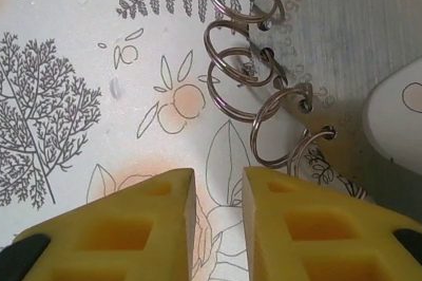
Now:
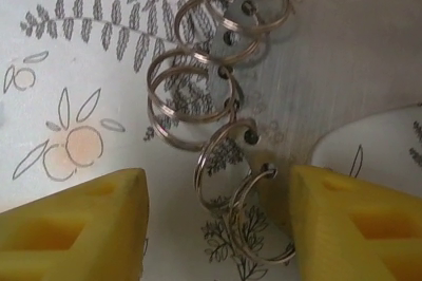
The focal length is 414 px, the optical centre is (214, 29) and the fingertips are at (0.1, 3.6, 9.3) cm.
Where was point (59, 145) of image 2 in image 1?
[168, 104]
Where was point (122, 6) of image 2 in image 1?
out of view
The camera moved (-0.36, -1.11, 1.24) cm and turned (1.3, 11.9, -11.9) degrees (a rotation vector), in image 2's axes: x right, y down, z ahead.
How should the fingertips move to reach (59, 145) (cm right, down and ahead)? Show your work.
Match in image 1: (168, 104)
Lens distortion: small
With the camera's turn undone = (168, 104) rotated by (-1.3, -11.9, 11.9) degrees = (61, 97)
Parallax in y = 97 - 145 = -48 px
Pixels from centre = 97 - 29 = 68 px
Depth = (focal length * move down - pixels from centre * move ahead) / parallax = (414 * (-1.11) - 68 * 1.24) / (-48) = (-459.54 - 84.32) / (-48) = -543.86 / (-48) = 11.3 cm
Right of the camera = (x - centre x) * depth / focal length = (59 - 214) * 11.3 / 414 = -4.2 cm
Down from the camera = (y - centre y) * depth / focal length = (145 - 29) * 11.3 / 414 = 3.2 cm
From the fingertips = (right, down, depth) - fingertips = (-4.2, 3.2, 11.3) - (0.1, 3.6, 9.3) = (-4.3, -0.4, 2.0) cm
Between the fingers? no
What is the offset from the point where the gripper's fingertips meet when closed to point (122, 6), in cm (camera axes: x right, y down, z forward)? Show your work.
Match in image 1: out of view, so can't triangulate
Depth: about 11.4 cm
Right of the camera = (x - centre x) * depth / focal length = (122 - 214) * 11.4 / 414 = -2.5 cm
Down from the camera = (y - centre y) * depth / focal length = (6 - 29) * 11.4 / 414 = -0.6 cm
From the fingertips = (right, down, depth) - fingertips = (-2.5, -0.6, 11.4) - (0.1, 3.6, 9.3) = (-2.6, -4.2, 2.1) cm
Between the fingers? no
